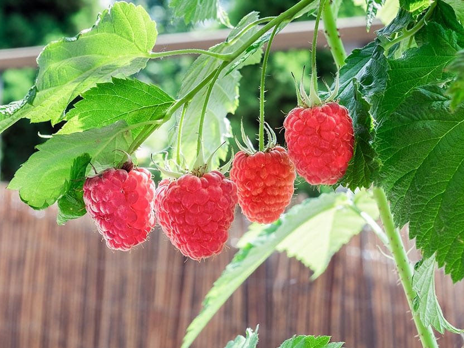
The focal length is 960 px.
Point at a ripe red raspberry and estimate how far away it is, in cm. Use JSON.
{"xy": [196, 212], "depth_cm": 24.4}
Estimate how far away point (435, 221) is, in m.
0.225
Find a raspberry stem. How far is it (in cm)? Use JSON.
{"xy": [262, 92], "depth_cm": 23.9}
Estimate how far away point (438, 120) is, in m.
0.222
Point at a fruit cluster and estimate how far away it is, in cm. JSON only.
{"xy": [216, 193], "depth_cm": 24.5}
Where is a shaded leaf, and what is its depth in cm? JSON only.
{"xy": [362, 107], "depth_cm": 22.3}
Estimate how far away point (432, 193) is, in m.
0.224
